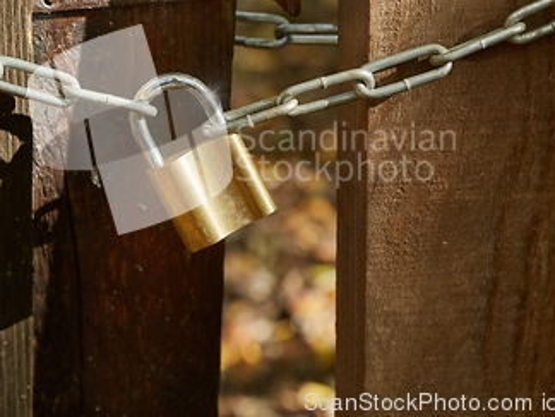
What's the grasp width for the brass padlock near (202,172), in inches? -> roughly 1.7in
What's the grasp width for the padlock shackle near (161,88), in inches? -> roughly 1.4in
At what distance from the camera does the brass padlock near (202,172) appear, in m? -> It's roughly 0.678m from the lens.
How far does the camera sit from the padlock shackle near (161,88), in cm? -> Maybe 68.0cm.
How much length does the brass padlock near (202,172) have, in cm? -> Estimated 7.4cm.
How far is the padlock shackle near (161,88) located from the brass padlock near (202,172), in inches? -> Roughly 1.6in in a straight line.
